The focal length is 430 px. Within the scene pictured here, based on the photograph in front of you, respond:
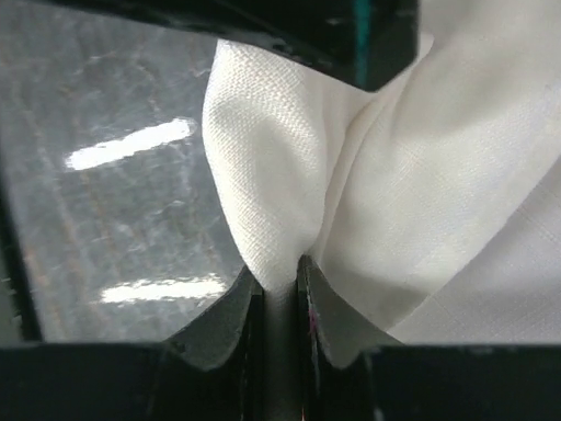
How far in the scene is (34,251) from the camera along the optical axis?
9.44 inches

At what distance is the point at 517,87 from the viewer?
10.6cm

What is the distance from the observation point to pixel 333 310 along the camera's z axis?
9.7 cm

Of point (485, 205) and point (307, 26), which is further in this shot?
point (485, 205)

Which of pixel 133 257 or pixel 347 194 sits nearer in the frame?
pixel 347 194

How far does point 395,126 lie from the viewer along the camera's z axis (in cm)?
12.7

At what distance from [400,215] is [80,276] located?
17.2 centimetres

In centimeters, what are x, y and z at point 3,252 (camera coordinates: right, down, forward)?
(-16.4, 2.5, 25.4)

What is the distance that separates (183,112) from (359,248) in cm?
9.1

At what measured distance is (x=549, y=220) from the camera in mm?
113

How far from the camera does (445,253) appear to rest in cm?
12.3

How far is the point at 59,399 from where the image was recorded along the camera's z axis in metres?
0.032

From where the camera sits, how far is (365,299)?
14.5cm

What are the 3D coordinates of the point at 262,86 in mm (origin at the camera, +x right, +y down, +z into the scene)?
(-4, -31, 107)

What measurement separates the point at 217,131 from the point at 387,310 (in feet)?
0.263

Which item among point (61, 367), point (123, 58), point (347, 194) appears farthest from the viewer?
point (123, 58)

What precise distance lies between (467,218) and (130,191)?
0.144m

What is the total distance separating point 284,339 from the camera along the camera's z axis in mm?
115

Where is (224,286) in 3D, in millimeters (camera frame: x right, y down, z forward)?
(-23, 31, 178)

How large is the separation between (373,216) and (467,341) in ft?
0.153

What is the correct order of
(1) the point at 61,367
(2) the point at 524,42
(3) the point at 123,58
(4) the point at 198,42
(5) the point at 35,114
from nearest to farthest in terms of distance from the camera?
(1) the point at 61,367, (2) the point at 524,42, (4) the point at 198,42, (3) the point at 123,58, (5) the point at 35,114

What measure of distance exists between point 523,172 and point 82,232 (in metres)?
0.196
